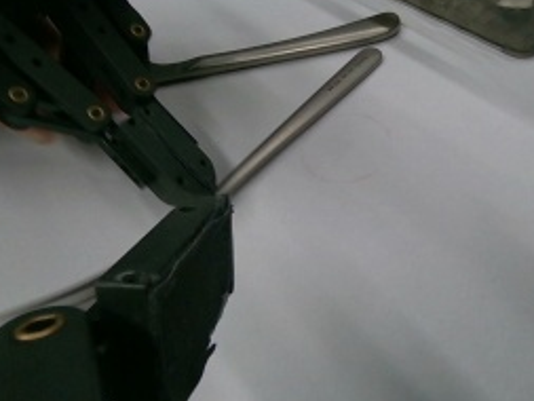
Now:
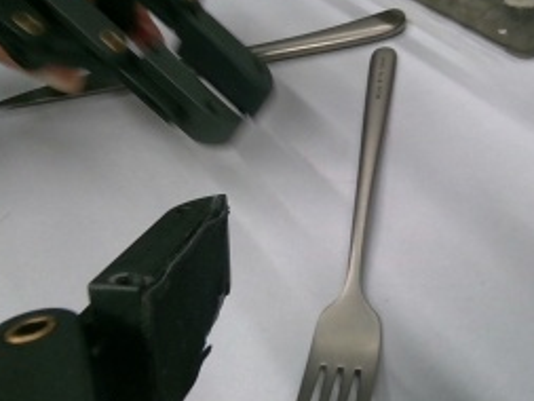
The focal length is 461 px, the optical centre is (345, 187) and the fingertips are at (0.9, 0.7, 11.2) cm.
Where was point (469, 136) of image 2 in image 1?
[469, 134]
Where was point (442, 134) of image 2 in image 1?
[441, 132]
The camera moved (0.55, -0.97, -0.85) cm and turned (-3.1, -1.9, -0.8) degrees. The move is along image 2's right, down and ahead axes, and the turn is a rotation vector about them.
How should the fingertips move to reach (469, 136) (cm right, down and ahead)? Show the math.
In image 1: (469, 134)
Lens distortion: small
Without the rotation = (469, 134) rotated by (3.1, 1.9, 0.8) degrees = (487, 110)
Shift in y = 110 - 136 = -26 px
Pixels from centre = 110 - 187 = -77 px
Depth = (focal length * move down - pixels from centre * move ahead) / shift = (461 * (-0.97) - (-77) * (-0.85)) / (-26) = (-447.17 - 65.45) / (-26) = -512.62 / (-26) = 19.7 cm
Right of the camera = (x - centre x) * depth / focal length = (469 - 345) * 19.7 / 461 = 5.3 cm
Down from the camera = (y - centre y) * depth / focal length = (136 - 187) * 19.7 / 461 = -2.2 cm
Offset = (right, down, depth) - fingertips = (5.3, -2.2, 19.7) - (0.9, 0.7, 11.2) = (4.4, -2.9, 8.5) cm
Would closing now pinch that exact spot? no
